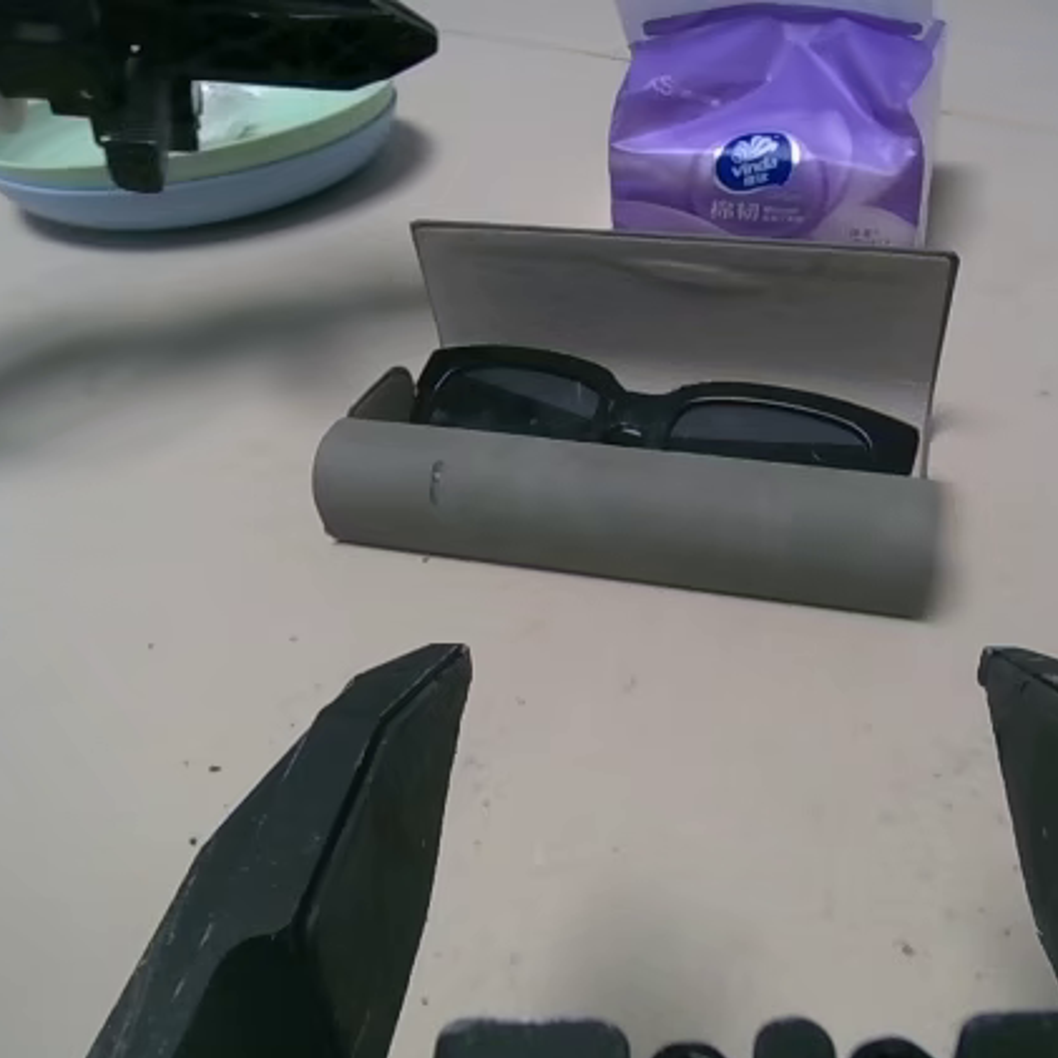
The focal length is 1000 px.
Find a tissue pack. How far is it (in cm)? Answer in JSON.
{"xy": [767, 119], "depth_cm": 35.0}
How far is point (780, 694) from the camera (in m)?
0.212
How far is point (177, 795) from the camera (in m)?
0.198
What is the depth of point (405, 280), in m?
0.378
